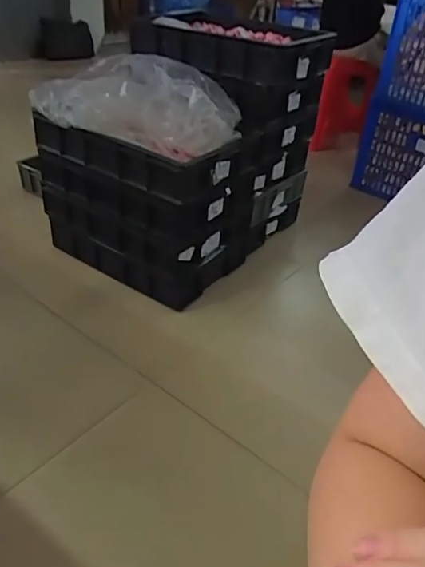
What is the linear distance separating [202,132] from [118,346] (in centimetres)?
66.5

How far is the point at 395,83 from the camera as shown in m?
2.18

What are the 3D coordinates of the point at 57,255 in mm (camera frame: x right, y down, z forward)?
(-502, -89, 1563)

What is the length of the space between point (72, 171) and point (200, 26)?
0.64 meters

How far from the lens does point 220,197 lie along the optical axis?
1.43 metres

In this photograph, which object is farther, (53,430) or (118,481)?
(53,430)

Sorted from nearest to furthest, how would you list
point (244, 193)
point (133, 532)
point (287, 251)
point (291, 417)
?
point (133, 532) < point (291, 417) < point (244, 193) < point (287, 251)

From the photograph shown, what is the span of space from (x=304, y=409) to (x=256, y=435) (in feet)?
0.48

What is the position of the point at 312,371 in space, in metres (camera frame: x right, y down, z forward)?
(0.265, 0.233, 1.249)

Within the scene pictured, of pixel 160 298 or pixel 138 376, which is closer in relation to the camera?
pixel 138 376

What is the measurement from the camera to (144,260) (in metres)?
1.40

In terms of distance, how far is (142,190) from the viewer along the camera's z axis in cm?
129.9

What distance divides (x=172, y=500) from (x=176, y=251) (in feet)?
2.36

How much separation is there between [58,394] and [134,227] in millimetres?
501

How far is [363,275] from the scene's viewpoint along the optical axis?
24.1 centimetres

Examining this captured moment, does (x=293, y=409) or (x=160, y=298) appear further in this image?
(x=160, y=298)

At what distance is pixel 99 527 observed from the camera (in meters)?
0.79

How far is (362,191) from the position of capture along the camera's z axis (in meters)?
2.33

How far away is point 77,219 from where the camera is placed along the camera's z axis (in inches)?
56.68

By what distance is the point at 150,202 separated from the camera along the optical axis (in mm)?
1312

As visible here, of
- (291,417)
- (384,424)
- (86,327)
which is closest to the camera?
(384,424)

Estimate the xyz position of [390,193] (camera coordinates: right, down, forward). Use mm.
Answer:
(821, -414, 2208)

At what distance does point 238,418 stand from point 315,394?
21.4 centimetres
